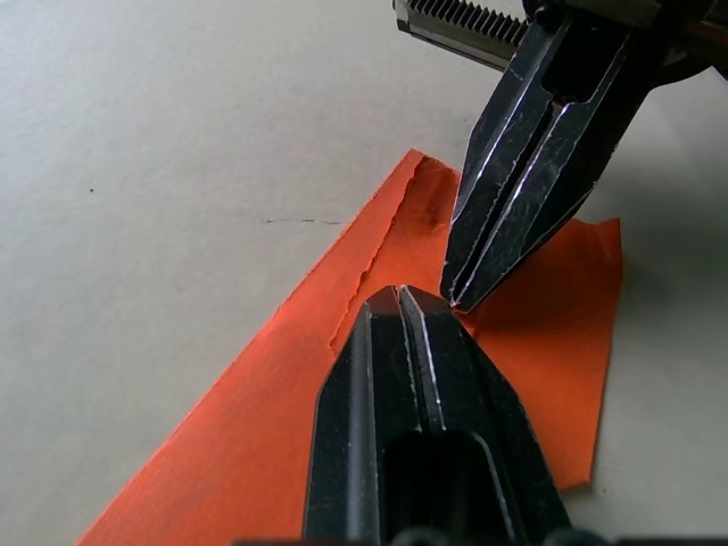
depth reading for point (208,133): 144 millimetres
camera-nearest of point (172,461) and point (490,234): Point (172,461)
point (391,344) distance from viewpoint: 69 millimetres
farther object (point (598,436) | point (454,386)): Point (598,436)
